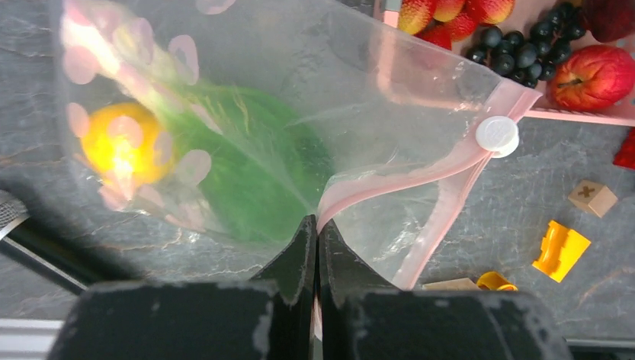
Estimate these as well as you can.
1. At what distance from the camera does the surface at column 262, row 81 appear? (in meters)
0.309m
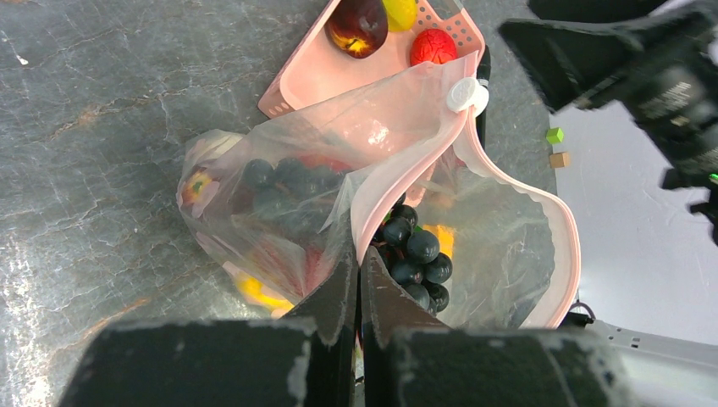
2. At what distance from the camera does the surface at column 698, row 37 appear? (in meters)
0.218m
